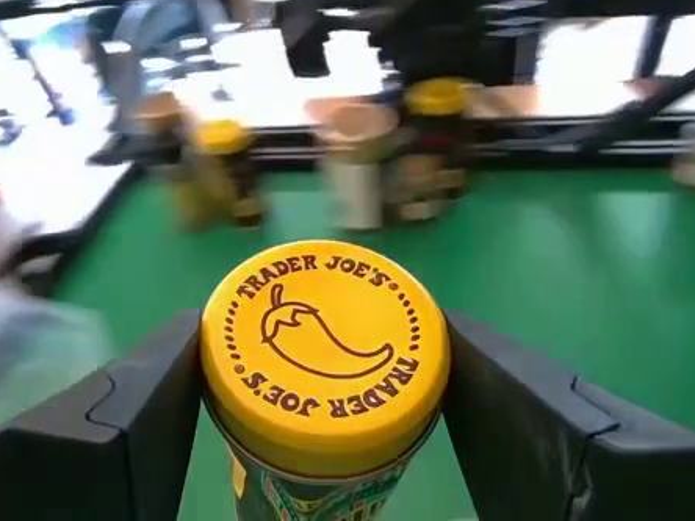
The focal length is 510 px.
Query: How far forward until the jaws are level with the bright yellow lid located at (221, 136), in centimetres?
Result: 36.6
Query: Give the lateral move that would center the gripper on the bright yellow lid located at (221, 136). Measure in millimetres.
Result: left: 62
